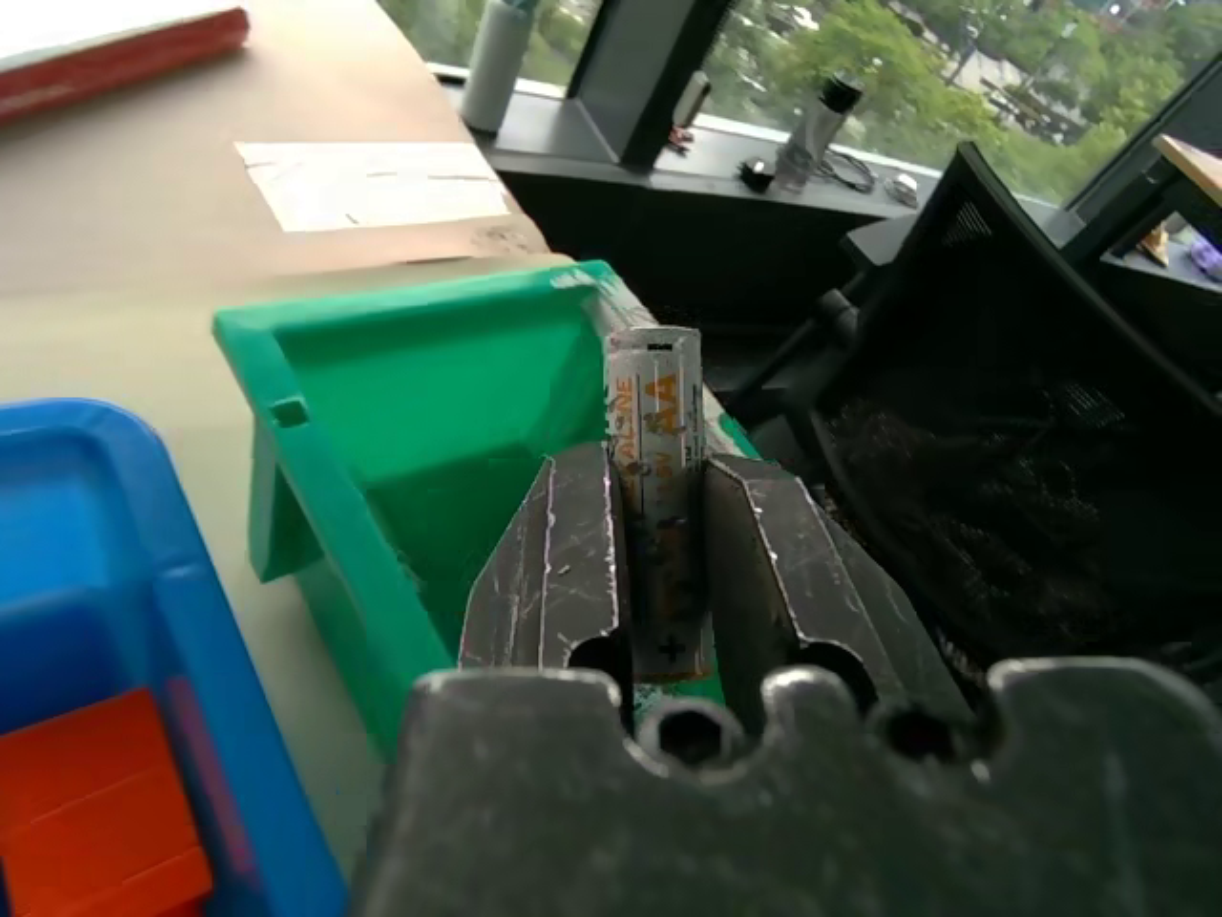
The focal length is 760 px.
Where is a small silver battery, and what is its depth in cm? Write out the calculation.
Location: (655, 386)
Opposite edges: (651, 327), (664, 680)
Span in the image = √((664 - 651)² + (680 - 327)²) = 353 px
Physical span ≈ 4.5 cm
Depth = focal length · physical span / span in the image = 760 · 4.5 / 353 = 9.7 cm
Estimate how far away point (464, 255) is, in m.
0.434
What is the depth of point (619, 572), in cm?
7.0
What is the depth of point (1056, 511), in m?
0.858
